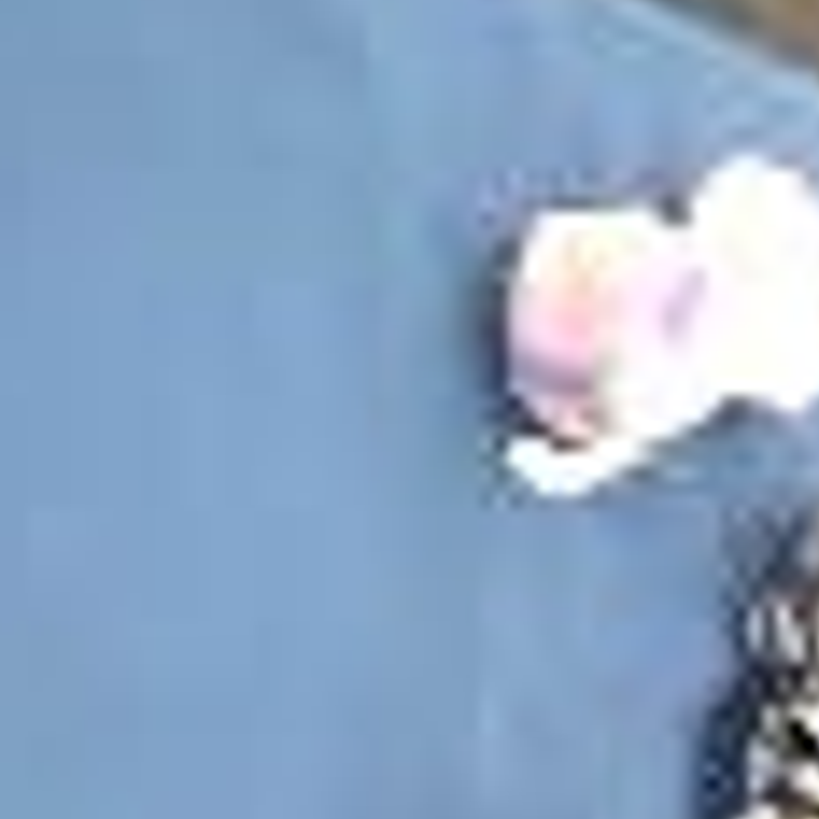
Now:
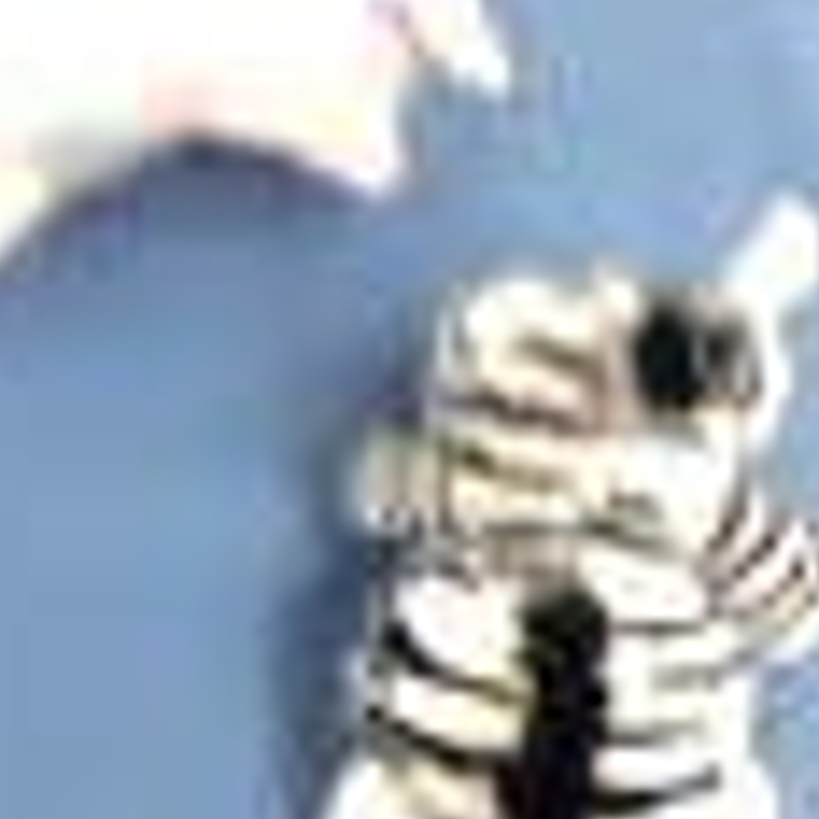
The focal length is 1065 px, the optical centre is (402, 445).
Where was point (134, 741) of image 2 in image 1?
[601, 807]
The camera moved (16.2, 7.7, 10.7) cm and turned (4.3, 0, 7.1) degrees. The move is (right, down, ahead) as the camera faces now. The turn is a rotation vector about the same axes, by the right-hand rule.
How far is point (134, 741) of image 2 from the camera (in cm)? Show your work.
Same point in image 1: (601, 807)
Lens distortion: too large to triangulate
Depth ≈ 26.5 cm
